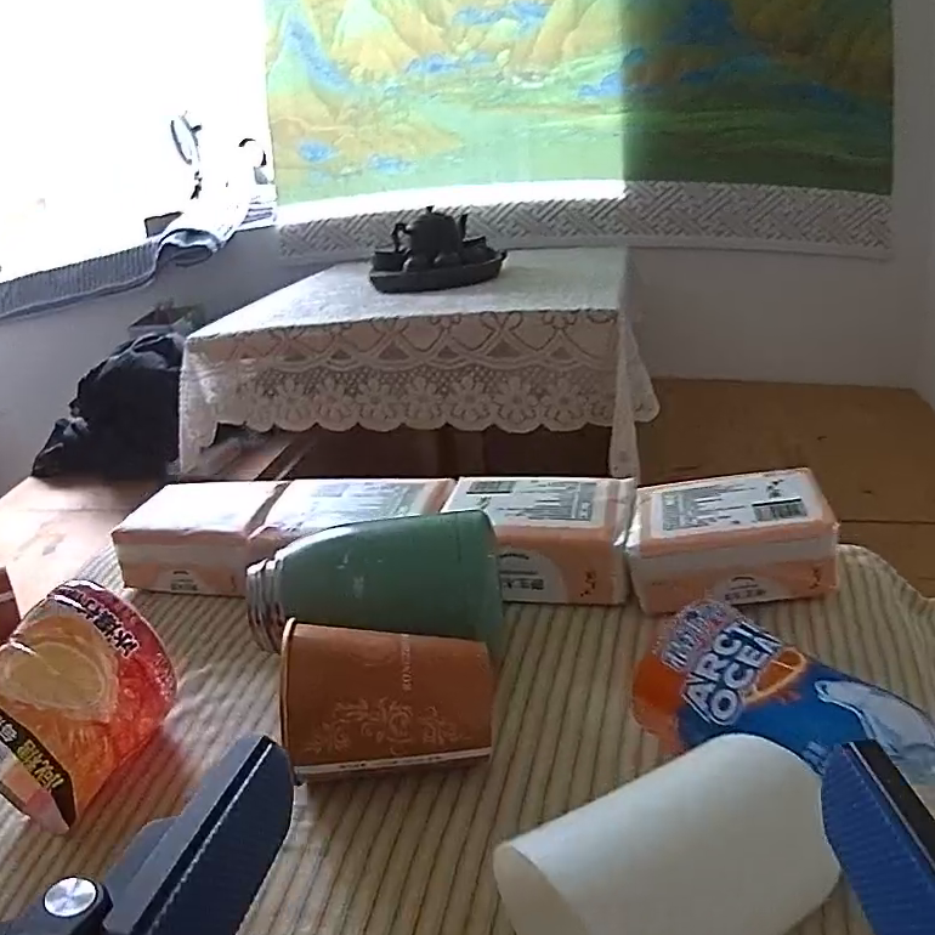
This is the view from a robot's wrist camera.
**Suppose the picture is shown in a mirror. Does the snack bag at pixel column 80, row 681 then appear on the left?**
no

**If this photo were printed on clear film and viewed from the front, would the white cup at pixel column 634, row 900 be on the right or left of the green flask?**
right

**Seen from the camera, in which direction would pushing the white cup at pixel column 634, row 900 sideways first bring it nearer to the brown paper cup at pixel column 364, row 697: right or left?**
left

